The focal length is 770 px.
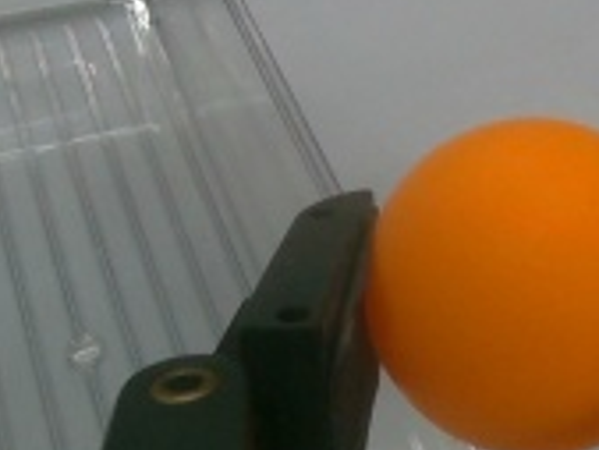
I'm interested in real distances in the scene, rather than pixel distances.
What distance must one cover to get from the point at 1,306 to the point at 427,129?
126 mm

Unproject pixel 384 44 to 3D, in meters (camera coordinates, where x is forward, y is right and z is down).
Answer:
(0.258, 0.029, -0.061)

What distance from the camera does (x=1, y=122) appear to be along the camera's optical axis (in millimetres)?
235

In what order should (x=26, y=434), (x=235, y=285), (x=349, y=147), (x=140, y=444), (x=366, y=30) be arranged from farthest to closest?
(x=366, y=30) → (x=349, y=147) → (x=235, y=285) → (x=26, y=434) → (x=140, y=444)

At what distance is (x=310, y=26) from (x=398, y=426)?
0.460 feet

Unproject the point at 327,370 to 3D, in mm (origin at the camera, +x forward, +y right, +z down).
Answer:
(73, 3, 14)

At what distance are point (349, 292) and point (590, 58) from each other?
214 mm

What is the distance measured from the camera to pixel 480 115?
24.2 centimetres

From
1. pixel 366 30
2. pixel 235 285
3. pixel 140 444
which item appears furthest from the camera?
pixel 366 30

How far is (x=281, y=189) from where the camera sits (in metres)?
0.223

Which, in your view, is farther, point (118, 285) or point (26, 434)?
point (118, 285)

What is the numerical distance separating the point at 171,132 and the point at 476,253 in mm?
179

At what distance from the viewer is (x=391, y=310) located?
0.269ft

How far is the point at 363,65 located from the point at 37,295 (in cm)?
12.0

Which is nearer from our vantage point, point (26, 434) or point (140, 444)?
point (140, 444)

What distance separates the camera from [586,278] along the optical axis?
0.062 metres

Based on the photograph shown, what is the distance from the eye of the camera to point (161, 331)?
199 mm

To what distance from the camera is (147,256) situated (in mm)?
211

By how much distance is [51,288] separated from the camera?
0.206 m

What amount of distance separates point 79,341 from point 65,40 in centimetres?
10.4

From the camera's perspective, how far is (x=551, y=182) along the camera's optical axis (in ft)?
0.211

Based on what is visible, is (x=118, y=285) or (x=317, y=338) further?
(x=118, y=285)

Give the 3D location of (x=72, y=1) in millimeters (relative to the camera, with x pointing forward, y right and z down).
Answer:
(263, -71, -72)
